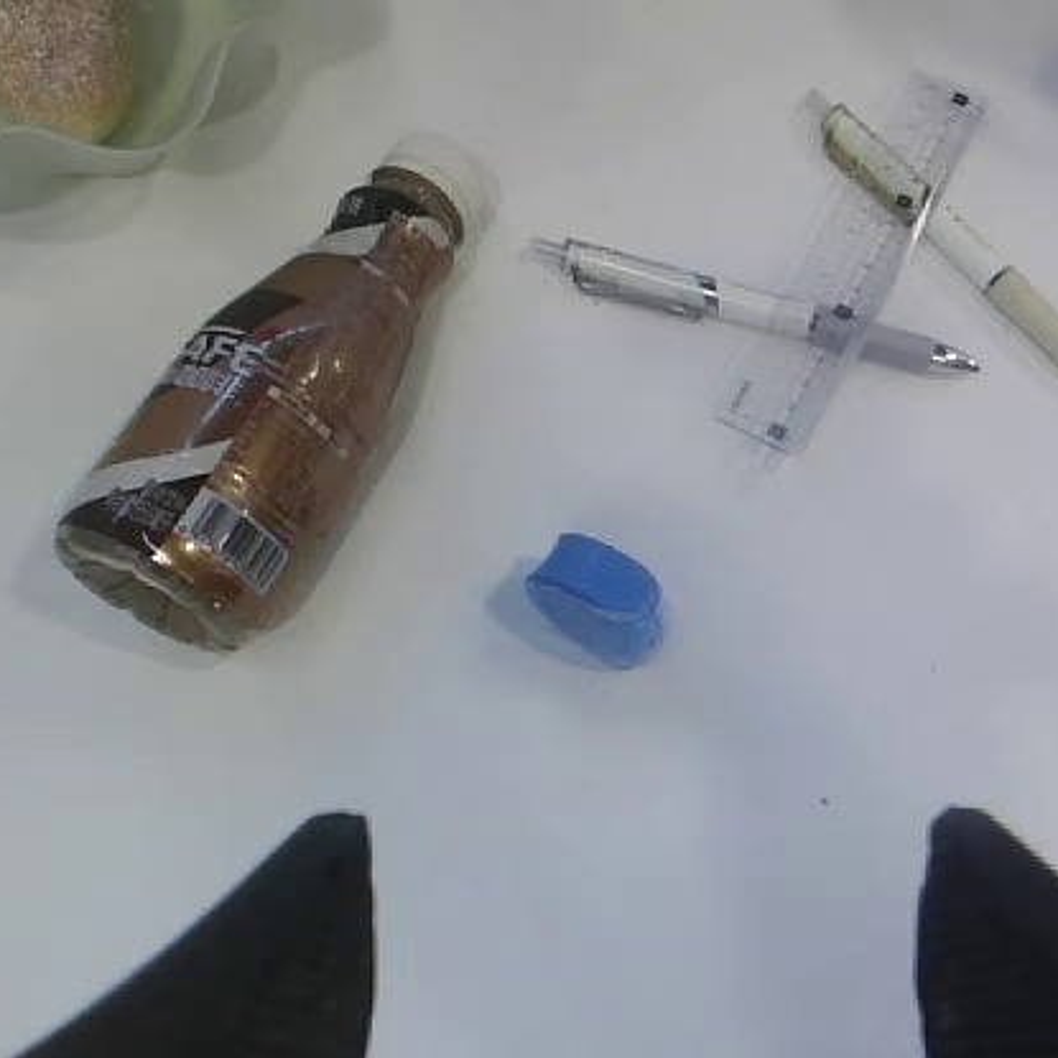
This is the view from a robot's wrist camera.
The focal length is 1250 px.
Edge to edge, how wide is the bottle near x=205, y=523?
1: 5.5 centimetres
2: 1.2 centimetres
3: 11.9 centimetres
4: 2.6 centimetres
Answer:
1
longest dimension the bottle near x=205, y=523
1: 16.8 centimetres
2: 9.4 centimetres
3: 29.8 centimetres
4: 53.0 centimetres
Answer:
1
